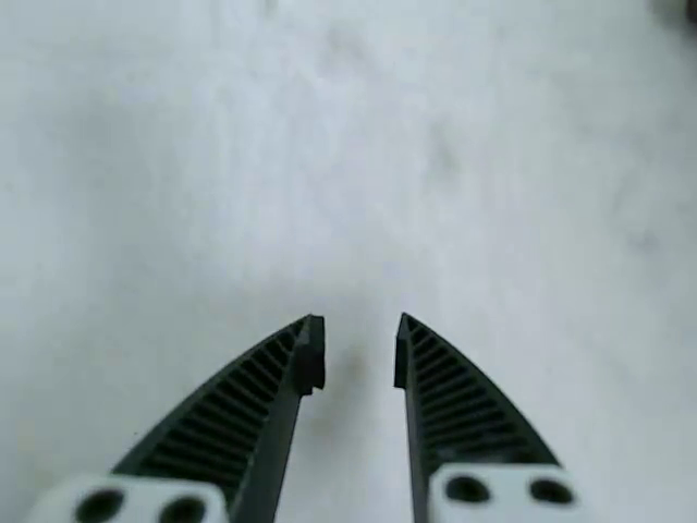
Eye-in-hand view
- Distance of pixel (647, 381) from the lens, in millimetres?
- 129 millimetres
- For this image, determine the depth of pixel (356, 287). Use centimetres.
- 14.5 centimetres
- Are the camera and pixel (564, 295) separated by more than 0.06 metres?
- Yes
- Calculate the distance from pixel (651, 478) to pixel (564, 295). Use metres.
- 0.051 metres
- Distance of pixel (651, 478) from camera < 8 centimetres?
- No
